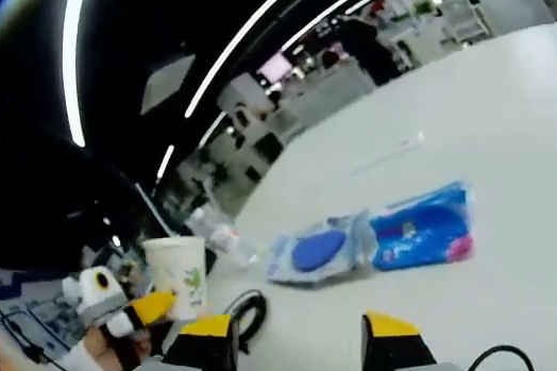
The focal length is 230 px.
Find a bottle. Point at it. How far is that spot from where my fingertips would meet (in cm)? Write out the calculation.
Where the fingertips would meet: at (312, 307), depth ≈ 12.8 cm
Bottle: at (207, 221), depth ≈ 47.4 cm
Forward = object depth - fingertip depth = 47.4 - 12.8 = 34.6 cm
Right of the fingertips ≈ -20.2 cm
Down from the fingertips ≈ -4.2 cm
Total distance = sqrt(forward^2 + right^2 + down^2) = sqrt(34.6^2 + (-20.2)^2 + (-4.2)^2) = 40.3 cm
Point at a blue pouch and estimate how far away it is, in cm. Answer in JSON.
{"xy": [422, 231], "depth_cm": 23.5}
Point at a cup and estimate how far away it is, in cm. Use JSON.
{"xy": [176, 258], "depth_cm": 18.7}
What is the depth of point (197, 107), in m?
3.983
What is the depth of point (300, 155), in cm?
87.0
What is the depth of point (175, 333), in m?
0.560
